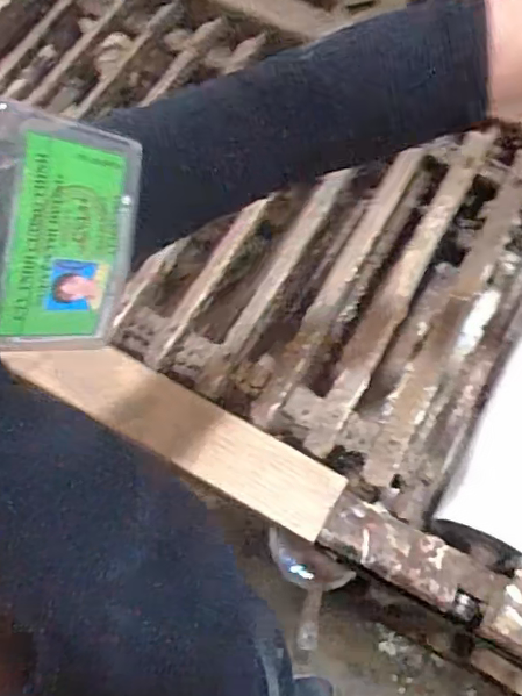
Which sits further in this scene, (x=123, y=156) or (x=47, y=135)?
(x=123, y=156)

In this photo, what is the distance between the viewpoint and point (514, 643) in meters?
0.573

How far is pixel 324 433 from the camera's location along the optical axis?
673 mm

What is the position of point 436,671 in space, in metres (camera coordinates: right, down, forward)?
(0.377, 0.695, 1.391)

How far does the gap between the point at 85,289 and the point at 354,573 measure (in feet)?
3.287

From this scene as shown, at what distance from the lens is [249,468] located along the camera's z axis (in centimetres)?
61.5

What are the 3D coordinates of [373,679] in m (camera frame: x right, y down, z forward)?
(0.243, 0.715, 1.404)

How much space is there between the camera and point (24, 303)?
0.294 m

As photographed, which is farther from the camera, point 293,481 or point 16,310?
point 293,481

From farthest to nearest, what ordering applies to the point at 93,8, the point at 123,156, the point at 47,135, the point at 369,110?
the point at 93,8 > the point at 369,110 > the point at 123,156 > the point at 47,135

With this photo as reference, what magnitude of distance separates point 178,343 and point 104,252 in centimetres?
42.8

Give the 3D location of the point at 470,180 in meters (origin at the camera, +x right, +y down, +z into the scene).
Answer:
(0.250, -0.200, 0.789)

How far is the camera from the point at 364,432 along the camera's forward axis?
676mm

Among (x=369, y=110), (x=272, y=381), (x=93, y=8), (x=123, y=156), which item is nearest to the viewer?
(x=123, y=156)

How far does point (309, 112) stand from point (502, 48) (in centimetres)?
15.0

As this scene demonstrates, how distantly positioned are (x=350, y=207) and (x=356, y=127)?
1.441 ft

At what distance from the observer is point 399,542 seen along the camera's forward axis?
23.98 inches

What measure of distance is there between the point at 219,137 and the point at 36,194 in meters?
0.267

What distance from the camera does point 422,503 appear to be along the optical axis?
710mm

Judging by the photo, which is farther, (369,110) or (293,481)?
(293,481)

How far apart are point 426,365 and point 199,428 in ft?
0.856

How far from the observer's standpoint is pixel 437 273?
3.246ft

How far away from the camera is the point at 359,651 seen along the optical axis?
1.411 meters
